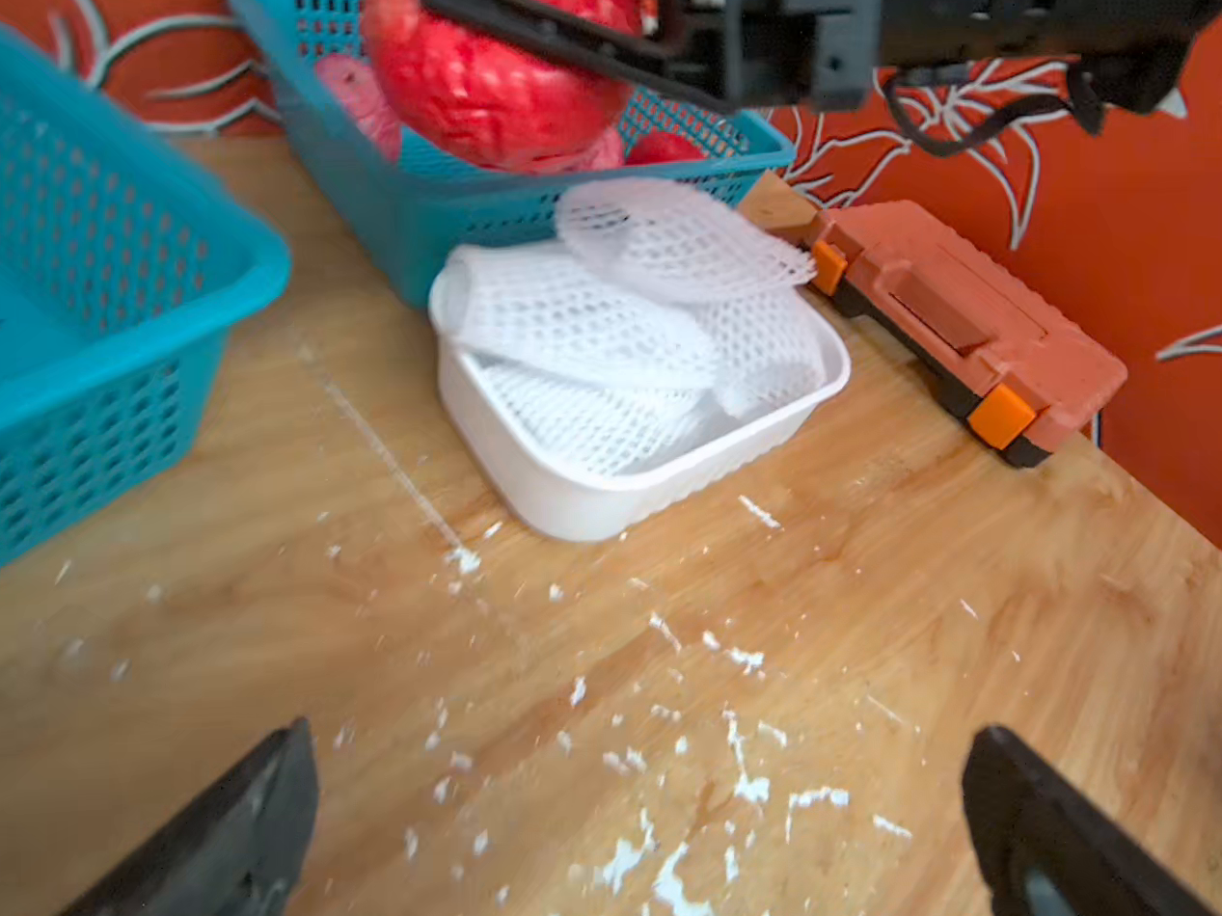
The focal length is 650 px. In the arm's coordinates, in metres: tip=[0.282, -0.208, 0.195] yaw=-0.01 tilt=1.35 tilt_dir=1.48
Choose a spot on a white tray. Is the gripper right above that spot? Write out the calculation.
White tray: at (579, 505)
Where the gripper would land: below the image
Offset right in the image ≈ 0.011 m
Offset up in the image ≈ 0.152 m
Image right, in the arm's axes = (cos(yaw), sin(yaw)) = (cos(-0.01), sin(-0.01)) = (1.000, -0.010)
Image up, in the arm's axes = (-sin(yaw), cos(yaw)) = (0.010, 1.000)
Move = offset right * image right + offset up * image up = 0.011 * (1.000, -0.010) + 0.152 * (0.010, 1.000) = (0.013, 0.152) m
New position = tip + move = (0.282, -0.208) + (0.013, 0.152) = (0.295, -0.056) m
Distance to move = sqrt(0.013^2 + 0.152^2) = 0.153 m
Lined up (within 0.02 m)? 0.153 >= 0.02, so no
